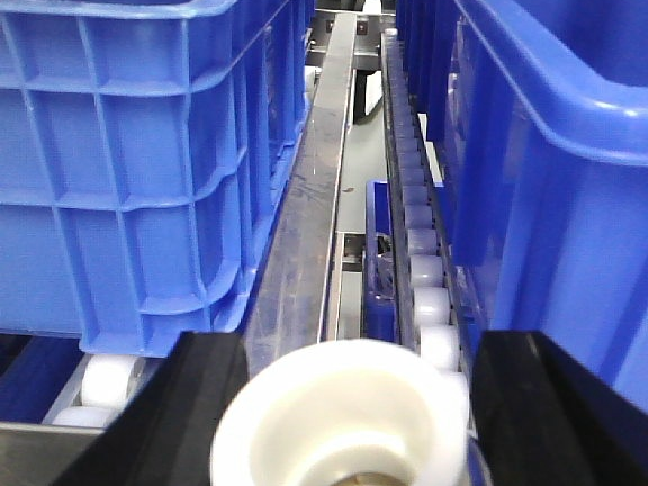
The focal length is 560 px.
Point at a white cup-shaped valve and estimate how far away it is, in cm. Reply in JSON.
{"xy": [342, 430], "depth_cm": 9.4}
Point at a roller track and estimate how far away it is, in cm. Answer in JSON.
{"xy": [423, 270], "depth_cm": 35.7}
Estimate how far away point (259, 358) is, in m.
0.288
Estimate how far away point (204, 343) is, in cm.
9.9
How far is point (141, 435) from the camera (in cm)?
7.7
